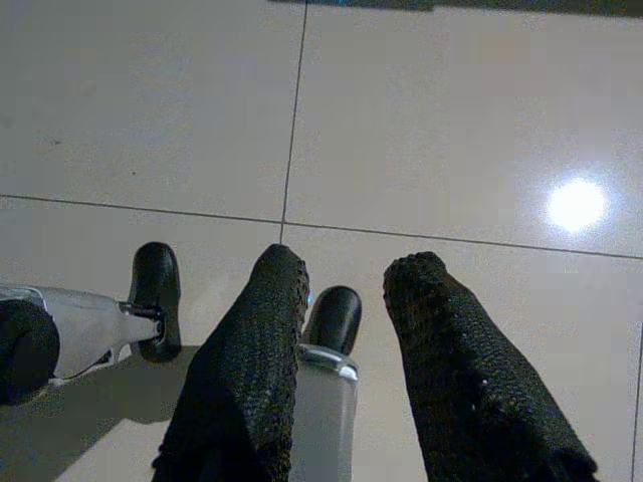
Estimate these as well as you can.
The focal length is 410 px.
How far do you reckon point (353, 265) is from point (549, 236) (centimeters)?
31.8 cm
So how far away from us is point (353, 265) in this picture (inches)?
25.5 in
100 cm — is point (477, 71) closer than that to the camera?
Yes
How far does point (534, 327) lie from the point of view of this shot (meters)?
0.629 m
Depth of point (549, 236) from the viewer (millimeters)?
639 mm
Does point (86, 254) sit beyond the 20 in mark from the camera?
Yes
